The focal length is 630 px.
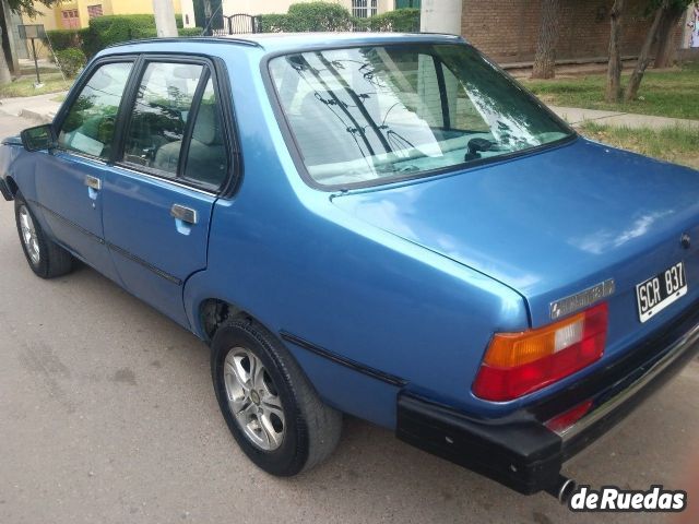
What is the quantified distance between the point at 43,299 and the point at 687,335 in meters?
4.27

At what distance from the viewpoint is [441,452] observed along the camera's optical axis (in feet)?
6.63

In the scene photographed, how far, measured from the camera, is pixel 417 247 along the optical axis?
6.55 ft

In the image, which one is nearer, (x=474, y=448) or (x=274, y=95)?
(x=474, y=448)

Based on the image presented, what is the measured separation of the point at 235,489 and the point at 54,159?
8.37ft

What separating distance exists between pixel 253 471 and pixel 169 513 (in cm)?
41

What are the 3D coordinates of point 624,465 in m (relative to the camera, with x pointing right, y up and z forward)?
(1.21, -0.90, 2.79)

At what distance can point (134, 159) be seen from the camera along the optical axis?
332 centimetres

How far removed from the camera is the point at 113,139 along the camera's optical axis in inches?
138

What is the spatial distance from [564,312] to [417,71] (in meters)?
1.70

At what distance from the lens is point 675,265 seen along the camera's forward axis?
2.33 metres

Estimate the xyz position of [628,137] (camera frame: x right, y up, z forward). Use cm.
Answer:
(320, 143, 727)

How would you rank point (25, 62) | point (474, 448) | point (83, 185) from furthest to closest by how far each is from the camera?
point (25, 62)
point (83, 185)
point (474, 448)

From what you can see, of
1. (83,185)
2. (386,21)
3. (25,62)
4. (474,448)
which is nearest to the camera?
(474,448)

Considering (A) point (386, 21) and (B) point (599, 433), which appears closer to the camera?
(B) point (599, 433)

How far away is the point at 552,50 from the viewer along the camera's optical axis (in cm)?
1492

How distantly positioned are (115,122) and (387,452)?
2.28 meters

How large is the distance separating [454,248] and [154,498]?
5.63ft

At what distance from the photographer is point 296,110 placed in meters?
2.58

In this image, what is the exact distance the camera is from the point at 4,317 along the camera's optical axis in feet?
14.7

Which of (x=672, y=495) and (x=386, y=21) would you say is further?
(x=386, y=21)

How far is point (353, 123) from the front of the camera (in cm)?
264

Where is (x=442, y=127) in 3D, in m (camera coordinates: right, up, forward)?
(0.44, 0.63, 2.95)
